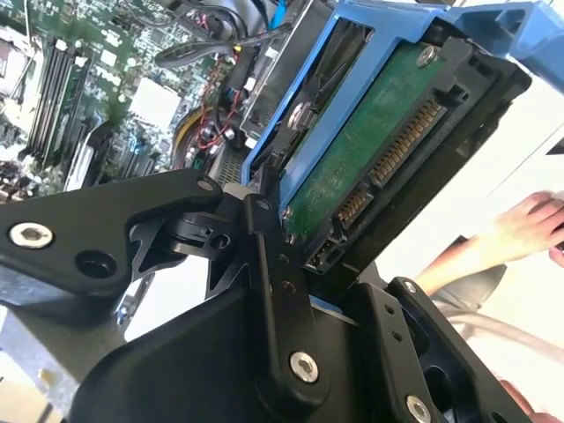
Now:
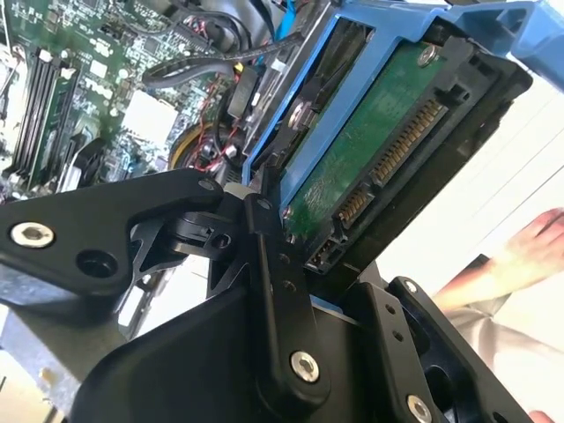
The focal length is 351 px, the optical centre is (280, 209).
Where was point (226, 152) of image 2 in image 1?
[225, 133]
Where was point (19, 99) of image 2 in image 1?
[35, 85]
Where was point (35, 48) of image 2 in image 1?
[52, 38]
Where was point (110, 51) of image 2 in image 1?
[119, 41]
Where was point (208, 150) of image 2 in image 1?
[208, 132]
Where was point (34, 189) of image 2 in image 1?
[47, 170]
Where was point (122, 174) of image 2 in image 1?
[128, 156]
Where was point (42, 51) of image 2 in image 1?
[58, 41]
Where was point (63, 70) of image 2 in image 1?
[77, 59]
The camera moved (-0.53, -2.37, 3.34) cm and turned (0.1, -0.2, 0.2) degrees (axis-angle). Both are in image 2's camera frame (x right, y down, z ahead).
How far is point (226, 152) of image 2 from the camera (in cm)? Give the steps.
Same point in image 1: (225, 133)
Lens distortion: small
Without the rotation = (225, 133) rotated by (-0.1, 0.2, -0.2) degrees = (226, 134)
Disparity in y = 134 − 152 = -18 px
Pixels from centre = 134 − 209 = -75 px
Depth = (focal length × move down − pixels from centre × move ahead) / disparity = (351 × (-2.37) − (-75) × 3.34) / (-18) = (-831.87 − (-250.5)) / (-18) = -581.37 / (-18) = 32.3 cm
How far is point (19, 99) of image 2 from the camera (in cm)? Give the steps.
Same point in image 1: (35, 85)
Lens distortion: small
Without the rotation = (35, 85) rotated by (-0.1, 0.2, -0.2) degrees = (37, 87)
Disparity in x = 37 − 19 = 18 px
Pixels from centre = 37 − 280 = -243 px
Depth = (focal length × move right − pixels from centre × move ahead) / disparity = (351 × (-0.53) − (-243) × 3.34) / 18 = (-186.03 − (-811.62)) / 18 = 625.59 / 18 = 34.8 cm
